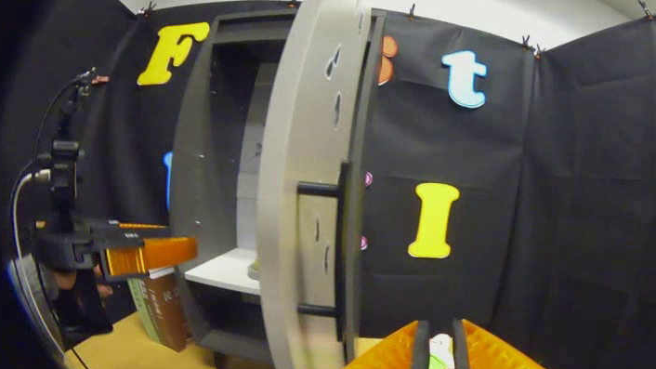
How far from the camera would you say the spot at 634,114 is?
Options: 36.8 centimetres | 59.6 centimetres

36.8 centimetres

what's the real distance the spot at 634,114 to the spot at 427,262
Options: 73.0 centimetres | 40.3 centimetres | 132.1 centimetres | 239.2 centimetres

73.0 centimetres

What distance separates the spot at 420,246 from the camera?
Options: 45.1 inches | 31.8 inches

31.8 inches

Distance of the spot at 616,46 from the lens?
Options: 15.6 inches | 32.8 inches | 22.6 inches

15.6 inches

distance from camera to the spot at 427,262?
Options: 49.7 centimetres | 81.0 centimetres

81.0 centimetres

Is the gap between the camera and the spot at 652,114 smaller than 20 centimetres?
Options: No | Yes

No

